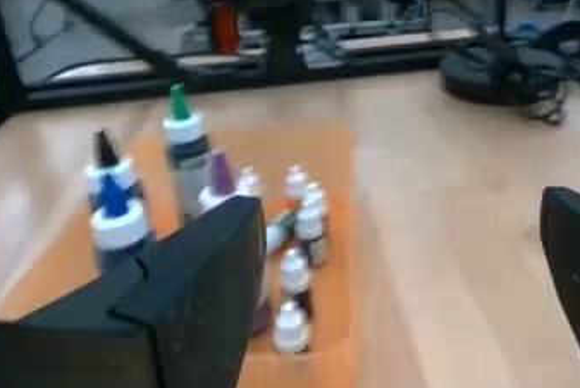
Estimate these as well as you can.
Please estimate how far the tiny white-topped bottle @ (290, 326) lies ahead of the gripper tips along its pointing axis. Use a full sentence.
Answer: Looking down the gripper's axis, the fingertips are behind the tiny white-topped bottle @ (290, 326) by 13.8 cm.
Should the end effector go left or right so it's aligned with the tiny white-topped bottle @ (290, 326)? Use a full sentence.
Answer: From the hand's current position, the tiny white-topped bottle @ (290, 326) is to the left.
